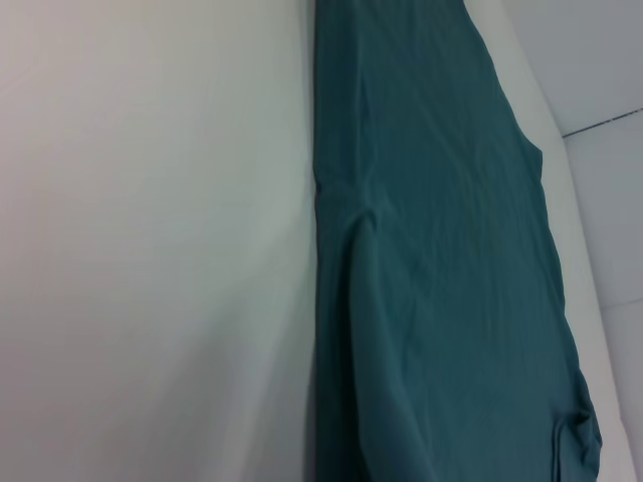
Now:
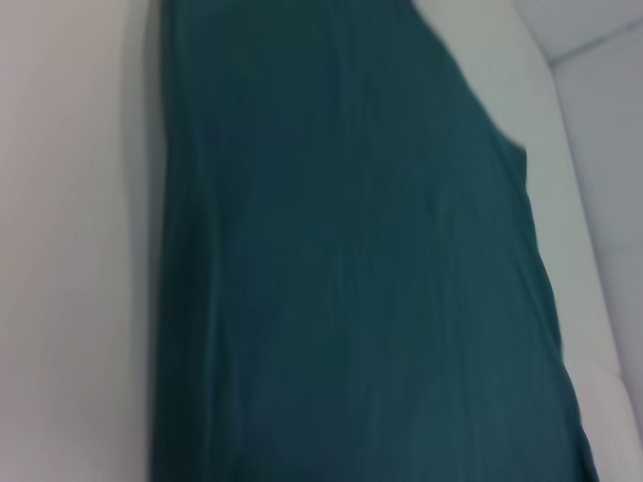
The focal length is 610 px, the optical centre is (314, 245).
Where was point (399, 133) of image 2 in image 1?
[464, 147]
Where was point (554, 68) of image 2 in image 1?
[566, 141]
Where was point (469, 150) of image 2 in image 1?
[510, 182]
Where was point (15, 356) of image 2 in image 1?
[254, 208]
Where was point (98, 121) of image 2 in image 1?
[292, 63]
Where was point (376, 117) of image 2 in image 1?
[449, 129]
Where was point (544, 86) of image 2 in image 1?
[558, 153]
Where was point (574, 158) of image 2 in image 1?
[582, 221]
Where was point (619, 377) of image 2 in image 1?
[620, 423]
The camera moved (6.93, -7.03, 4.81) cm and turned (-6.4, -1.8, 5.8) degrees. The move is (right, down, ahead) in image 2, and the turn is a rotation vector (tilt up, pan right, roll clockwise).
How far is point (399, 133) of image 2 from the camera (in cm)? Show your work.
Same point in image 1: (464, 147)
Lens distortion: small
With the camera's turn undone = (464, 147) rotated by (6.4, 1.8, -5.8) degrees = (474, 58)
Shift in x = 474 − 399 = 75 px
Pixels from centre = 474 − 314 = 160 px
Depth = (focal length × move right − pixels from centre × move ahead) / shift = (610 × 6.93 − 160 × 4.81) / 75 = (4227.3 − 769.6) / 75 = 3457.7 / 75 = 46.1 cm
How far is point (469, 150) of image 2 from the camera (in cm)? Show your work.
Same point in image 1: (510, 182)
Lens distortion: small
With the camera's turn undone = (510, 182) rotated by (6.4, 1.8, -5.8) degrees = (524, 90)
Shift in y = 90 − 150 = -60 px
Pixels from centre = 90 − 245 = -155 px
Depth = (focal length × move down − pixels from centre × move ahead) / shift = (610 × (-7.03) − (-155) × 4.81) / (-60) = (-4288.3 − (-745.55)) / (-60) = -3542.75 / (-60) = 59.0 cm
